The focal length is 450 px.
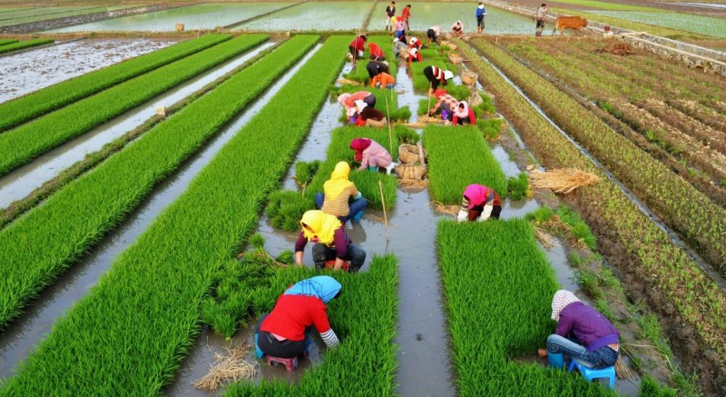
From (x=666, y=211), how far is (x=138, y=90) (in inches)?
442

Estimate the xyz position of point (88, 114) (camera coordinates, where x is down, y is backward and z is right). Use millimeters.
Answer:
(-1706, -9195, -5608)

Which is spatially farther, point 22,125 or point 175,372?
point 22,125

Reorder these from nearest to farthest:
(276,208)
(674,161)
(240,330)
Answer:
1. (240,330)
2. (276,208)
3. (674,161)

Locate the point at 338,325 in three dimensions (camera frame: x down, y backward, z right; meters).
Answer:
(1.04, -3.68, -0.20)

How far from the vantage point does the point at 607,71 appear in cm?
1325

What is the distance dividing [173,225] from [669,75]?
13478mm

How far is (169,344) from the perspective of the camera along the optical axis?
11.4ft

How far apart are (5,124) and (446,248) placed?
8.76 meters

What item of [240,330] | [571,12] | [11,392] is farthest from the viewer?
[571,12]

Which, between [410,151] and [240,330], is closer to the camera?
[240,330]

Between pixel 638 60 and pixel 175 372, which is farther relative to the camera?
pixel 638 60

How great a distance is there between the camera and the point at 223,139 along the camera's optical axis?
8344 millimetres

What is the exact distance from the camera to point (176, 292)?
4039 millimetres

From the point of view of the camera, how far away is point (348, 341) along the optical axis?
3459mm

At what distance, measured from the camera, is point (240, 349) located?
359cm

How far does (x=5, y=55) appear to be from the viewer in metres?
17.1

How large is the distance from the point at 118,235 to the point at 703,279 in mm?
6168

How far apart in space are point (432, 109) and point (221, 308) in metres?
6.51

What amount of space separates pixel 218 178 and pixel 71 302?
2539 mm

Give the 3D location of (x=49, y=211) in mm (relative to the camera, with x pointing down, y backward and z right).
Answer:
(152, -5379, -3747)

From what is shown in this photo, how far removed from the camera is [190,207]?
18.1ft

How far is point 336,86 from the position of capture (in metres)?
11.3
